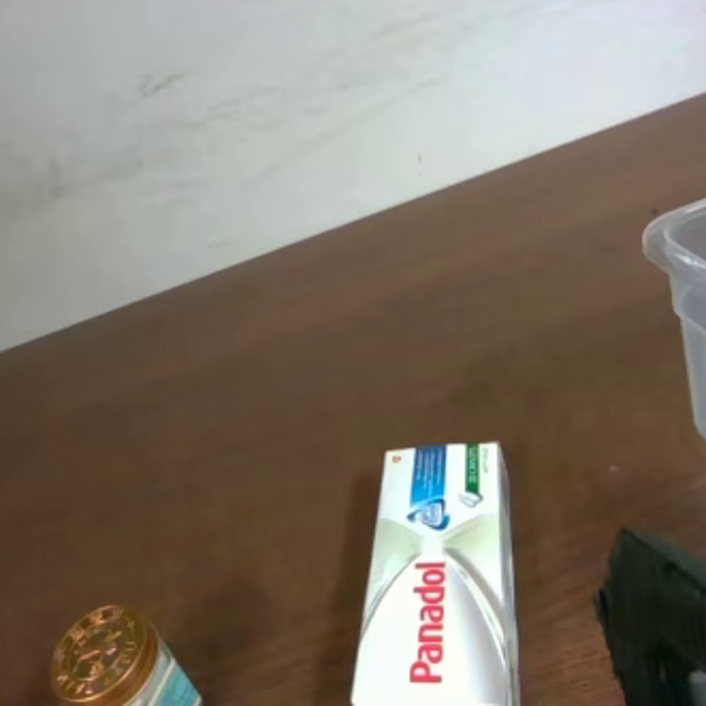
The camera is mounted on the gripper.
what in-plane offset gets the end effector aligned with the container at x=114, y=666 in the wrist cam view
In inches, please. Slide 2.1 inches left and 5.2 inches down.
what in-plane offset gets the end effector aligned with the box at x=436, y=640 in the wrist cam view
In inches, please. Slide 2.2 inches right and 5.0 inches down.
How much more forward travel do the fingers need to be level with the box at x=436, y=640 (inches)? 3.6 inches or so.
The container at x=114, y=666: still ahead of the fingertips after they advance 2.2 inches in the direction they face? yep
